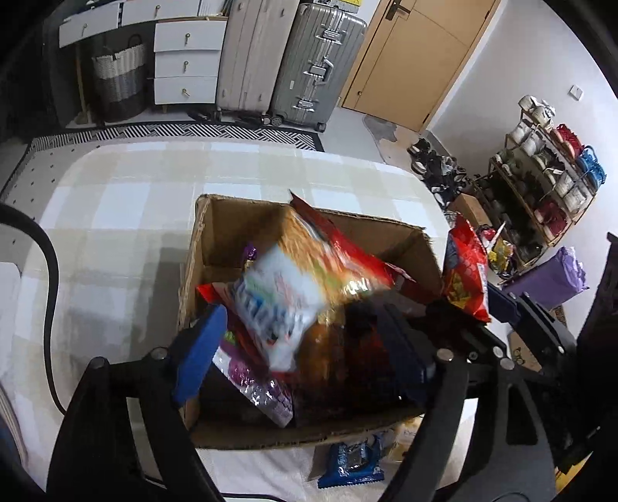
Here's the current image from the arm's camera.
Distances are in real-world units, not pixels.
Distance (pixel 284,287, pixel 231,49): 47.0 inches
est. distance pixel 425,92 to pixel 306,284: 86.3 inches
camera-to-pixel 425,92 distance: 60.4 inches
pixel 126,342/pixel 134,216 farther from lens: pixel 134,216
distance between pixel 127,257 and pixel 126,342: 3.7 inches
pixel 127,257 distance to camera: 8.2 inches
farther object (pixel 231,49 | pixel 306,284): pixel 231,49
